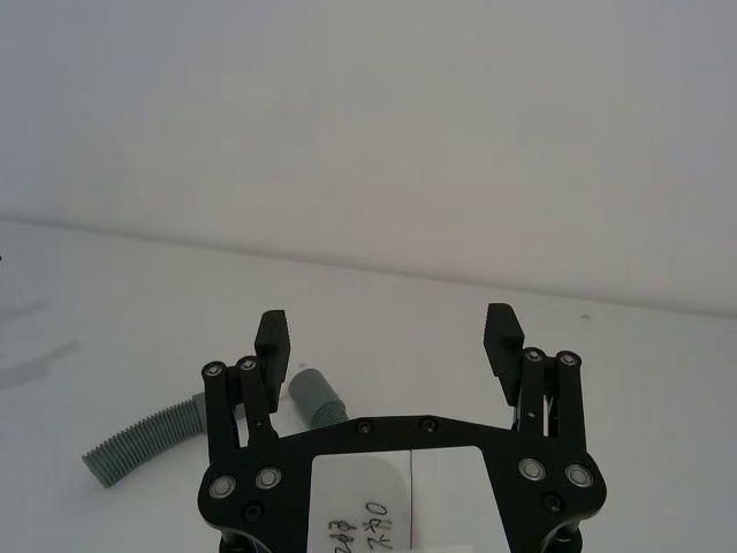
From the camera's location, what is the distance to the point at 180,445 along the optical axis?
29.1 cm

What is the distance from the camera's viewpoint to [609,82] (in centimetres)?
34.1

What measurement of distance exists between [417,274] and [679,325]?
250mm

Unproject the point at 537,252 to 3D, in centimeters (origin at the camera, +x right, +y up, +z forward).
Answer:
(15.9, 2.3, 43.1)

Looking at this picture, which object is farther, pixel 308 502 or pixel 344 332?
pixel 344 332

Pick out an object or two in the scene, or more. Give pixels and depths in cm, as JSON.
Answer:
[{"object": "grey cuff", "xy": [314, 393], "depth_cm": 30.2}]

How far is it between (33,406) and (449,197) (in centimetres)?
36.4

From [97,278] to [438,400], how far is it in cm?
34.4

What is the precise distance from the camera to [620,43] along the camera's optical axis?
0.326m

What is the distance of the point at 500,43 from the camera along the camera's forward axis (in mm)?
346

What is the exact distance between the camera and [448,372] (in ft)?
1.176

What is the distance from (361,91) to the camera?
1.286 feet

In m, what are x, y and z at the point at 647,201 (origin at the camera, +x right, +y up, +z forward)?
(0.238, 0.065, 0.386)

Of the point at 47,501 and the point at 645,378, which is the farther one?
the point at 645,378

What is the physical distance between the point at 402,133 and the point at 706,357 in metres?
0.327

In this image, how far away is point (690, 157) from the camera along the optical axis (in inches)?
14.28

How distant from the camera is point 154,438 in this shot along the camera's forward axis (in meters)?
0.280

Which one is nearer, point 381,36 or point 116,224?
point 381,36
